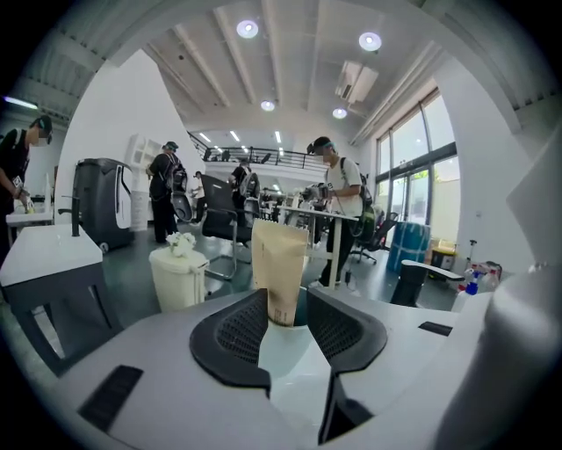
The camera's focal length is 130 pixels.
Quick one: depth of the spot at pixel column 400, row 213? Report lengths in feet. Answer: 10.0 feet
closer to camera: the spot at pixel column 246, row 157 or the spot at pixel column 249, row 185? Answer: the spot at pixel column 249, row 185
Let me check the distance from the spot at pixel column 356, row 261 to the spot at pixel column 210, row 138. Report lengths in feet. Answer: 26.6 feet
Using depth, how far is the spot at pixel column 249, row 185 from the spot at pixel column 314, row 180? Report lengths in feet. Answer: 12.5 feet
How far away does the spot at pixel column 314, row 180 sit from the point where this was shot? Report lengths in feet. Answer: 17.2 feet
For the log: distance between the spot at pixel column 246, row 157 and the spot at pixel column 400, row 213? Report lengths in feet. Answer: 20.9 feet
